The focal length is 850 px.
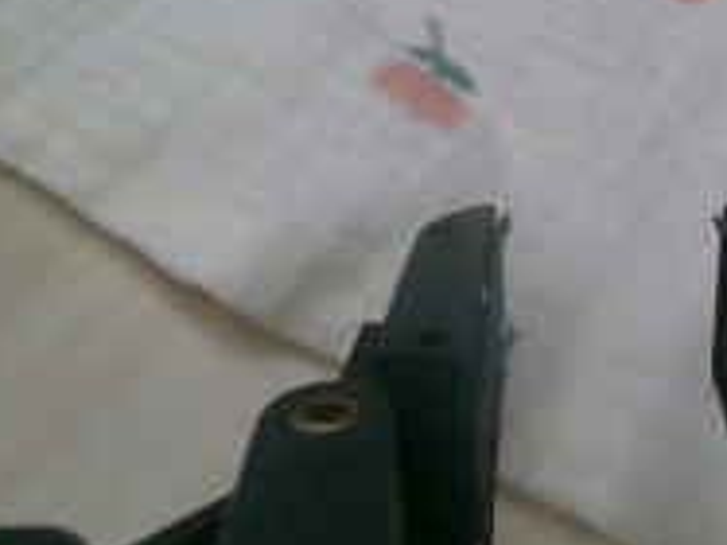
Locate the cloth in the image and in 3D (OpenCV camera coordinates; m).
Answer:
(577, 9), at (0.044, -0.055, 0.169)

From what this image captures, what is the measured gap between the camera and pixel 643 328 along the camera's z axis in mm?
141

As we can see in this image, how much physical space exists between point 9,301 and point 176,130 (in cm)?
3.7

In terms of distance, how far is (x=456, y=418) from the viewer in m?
0.076

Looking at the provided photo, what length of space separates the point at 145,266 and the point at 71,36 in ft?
0.151

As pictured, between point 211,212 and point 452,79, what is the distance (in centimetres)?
5.1

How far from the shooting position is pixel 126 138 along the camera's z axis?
14.7cm

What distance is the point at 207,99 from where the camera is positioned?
152 mm

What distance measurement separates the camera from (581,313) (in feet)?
0.461

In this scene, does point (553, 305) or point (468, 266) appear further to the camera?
point (553, 305)

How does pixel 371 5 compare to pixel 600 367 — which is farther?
pixel 371 5

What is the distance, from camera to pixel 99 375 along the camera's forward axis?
0.131 meters

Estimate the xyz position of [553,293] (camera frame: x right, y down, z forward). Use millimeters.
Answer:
(33, 4, 142)

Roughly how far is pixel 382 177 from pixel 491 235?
53 millimetres

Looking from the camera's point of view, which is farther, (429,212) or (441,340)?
(429,212)

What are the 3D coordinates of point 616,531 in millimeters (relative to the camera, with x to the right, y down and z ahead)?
(39, 40, 127)

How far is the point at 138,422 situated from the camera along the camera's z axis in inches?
5.07

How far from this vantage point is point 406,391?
76mm
